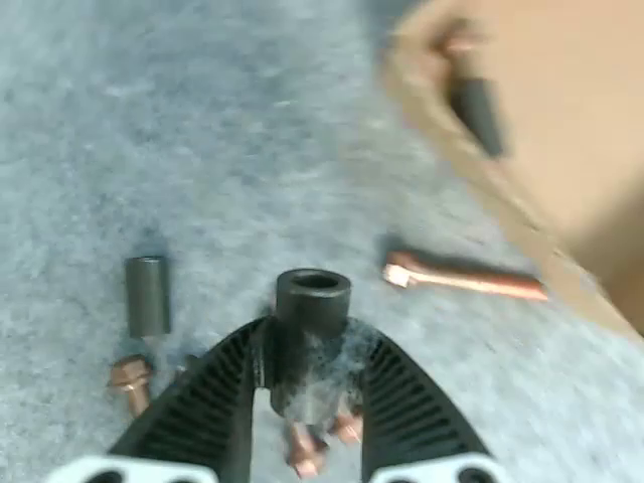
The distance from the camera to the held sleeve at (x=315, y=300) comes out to 10.2 centimetres.
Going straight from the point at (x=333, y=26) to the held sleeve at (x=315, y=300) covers 14.3 centimetres.
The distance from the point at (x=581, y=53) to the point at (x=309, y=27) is 12.0 centimetres.
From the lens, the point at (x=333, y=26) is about 19.8 centimetres away.
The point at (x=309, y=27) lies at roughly 19.7 centimetres from the camera.
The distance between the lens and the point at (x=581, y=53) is 20.0 centimetres.
